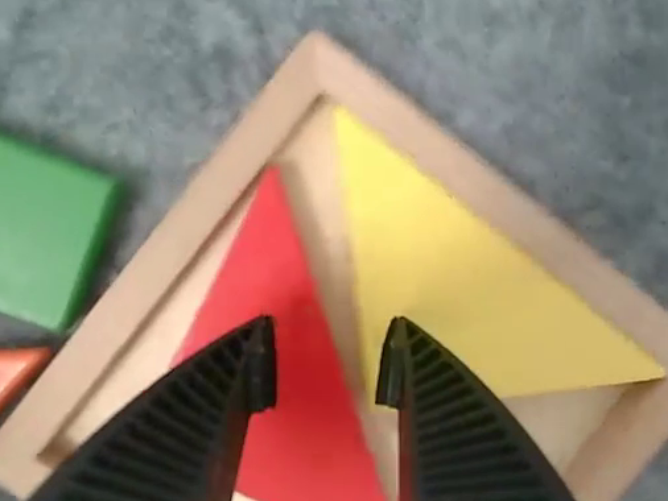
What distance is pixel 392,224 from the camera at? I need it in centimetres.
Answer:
13.8
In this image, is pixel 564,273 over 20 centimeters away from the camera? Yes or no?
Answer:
no
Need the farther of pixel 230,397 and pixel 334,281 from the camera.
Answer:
pixel 334,281
